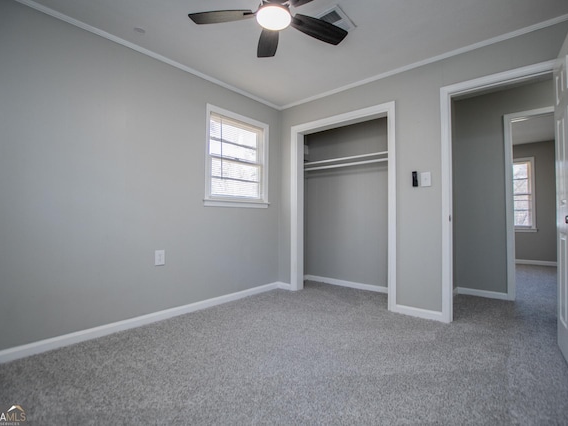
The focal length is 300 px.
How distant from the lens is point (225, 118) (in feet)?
11.1

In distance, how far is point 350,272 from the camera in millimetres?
4090

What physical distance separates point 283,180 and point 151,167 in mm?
1747

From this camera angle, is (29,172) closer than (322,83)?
Yes

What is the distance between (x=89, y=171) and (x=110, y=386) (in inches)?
59.9

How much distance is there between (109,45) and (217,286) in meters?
2.37

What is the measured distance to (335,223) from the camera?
4.25 meters

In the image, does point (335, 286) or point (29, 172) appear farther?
point (335, 286)

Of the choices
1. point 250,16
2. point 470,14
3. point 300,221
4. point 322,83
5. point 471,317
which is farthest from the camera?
point 300,221

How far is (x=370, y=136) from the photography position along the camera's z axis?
393cm

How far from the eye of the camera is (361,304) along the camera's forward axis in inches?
127

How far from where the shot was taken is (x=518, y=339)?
2270 mm

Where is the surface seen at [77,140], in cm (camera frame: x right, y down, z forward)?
(-153, -54, 225)

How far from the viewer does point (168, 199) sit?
2.81m

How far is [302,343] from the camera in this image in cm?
220

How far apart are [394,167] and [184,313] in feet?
8.14

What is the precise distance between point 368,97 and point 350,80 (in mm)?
266

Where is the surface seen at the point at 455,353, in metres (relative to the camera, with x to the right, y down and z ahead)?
(1.14, 0.94, 2.03)

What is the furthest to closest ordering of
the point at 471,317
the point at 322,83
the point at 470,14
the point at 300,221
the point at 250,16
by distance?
the point at 300,221 > the point at 322,83 > the point at 471,317 > the point at 470,14 > the point at 250,16

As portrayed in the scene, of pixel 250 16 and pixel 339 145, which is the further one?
pixel 339 145

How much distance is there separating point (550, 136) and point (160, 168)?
684 centimetres

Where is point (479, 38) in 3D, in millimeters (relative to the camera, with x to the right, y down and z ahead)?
(1591, -1421, 2474)

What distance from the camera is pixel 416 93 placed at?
2.90m
